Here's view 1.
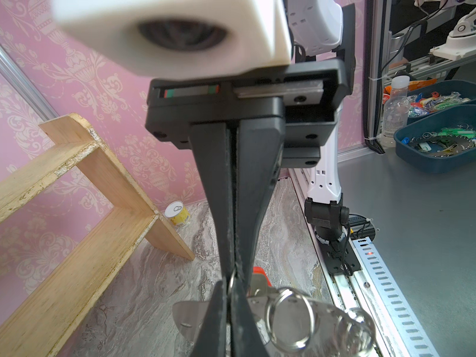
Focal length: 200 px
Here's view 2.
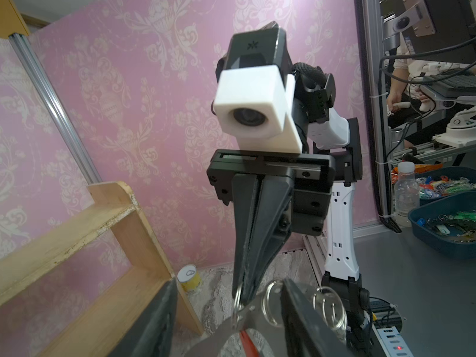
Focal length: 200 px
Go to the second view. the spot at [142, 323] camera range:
2.7 inches
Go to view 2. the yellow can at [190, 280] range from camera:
28.4 inches
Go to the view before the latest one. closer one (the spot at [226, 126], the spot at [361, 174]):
The spot at [226, 126]
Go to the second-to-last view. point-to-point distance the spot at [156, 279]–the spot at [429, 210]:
30.3 inches
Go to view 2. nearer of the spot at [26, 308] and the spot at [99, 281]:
The spot at [26, 308]
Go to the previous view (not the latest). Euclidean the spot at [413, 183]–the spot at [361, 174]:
4.9 inches
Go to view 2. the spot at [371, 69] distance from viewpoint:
22.3 inches
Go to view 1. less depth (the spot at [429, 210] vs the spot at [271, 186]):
The spot at [271, 186]
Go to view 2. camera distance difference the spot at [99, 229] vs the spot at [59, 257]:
2.1 inches
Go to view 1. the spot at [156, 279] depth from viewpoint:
24.7 inches
